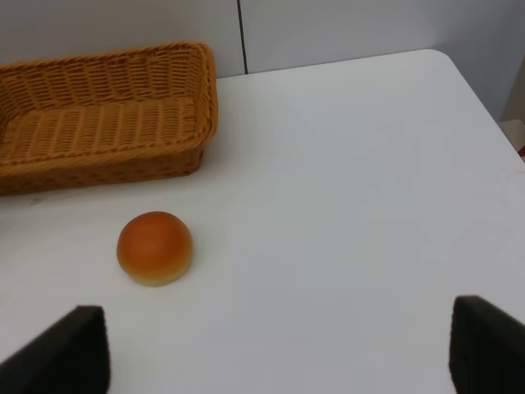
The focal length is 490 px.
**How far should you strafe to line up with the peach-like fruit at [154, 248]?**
left by 3.7 in

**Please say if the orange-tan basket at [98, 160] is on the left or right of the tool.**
left

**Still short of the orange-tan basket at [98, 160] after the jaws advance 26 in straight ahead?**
no

